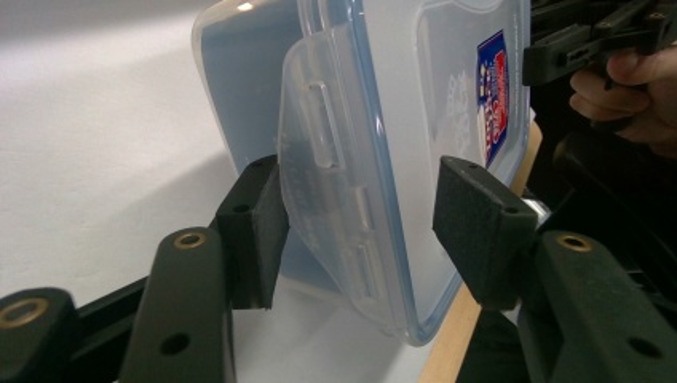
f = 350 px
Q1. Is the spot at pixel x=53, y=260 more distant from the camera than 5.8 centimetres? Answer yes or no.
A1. yes

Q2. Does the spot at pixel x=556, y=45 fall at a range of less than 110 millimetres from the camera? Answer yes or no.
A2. no

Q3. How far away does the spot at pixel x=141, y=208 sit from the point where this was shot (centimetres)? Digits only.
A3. 13.8

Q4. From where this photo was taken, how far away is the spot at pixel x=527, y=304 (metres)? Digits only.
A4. 0.070

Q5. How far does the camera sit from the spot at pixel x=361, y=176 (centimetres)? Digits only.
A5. 9.3

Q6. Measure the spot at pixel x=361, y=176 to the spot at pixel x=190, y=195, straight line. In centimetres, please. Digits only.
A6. 9.1

